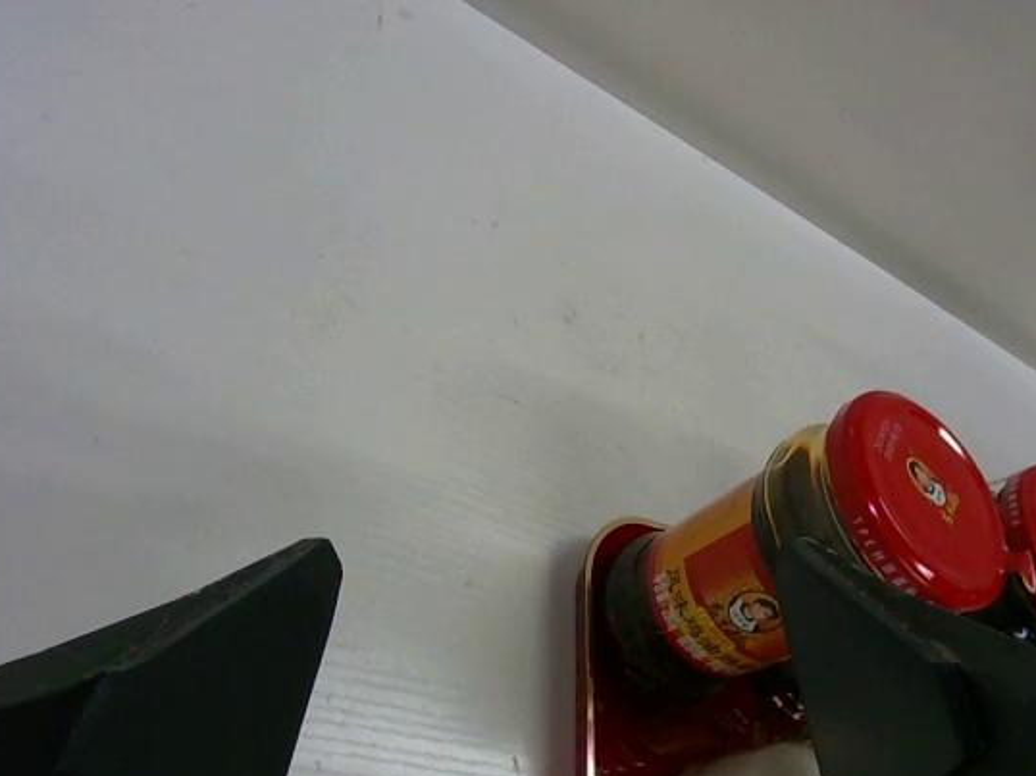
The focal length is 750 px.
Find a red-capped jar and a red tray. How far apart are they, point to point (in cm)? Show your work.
Red-capped jar: pixel (880, 482), depth: about 19.2 cm
Red tray: pixel (636, 742), depth: about 27.5 cm
Gap in the image plane: about 11.2 cm
Depth gap = 27.5 - 19.2 = 8.3 cm
Total distance = sqrt(gap in the image plane^2 + depth gap^2) = sqrt(11.2^2 + 8.3^2) = 13.9 cm
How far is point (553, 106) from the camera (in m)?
0.444
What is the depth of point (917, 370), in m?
0.549
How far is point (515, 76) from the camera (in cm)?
43.8
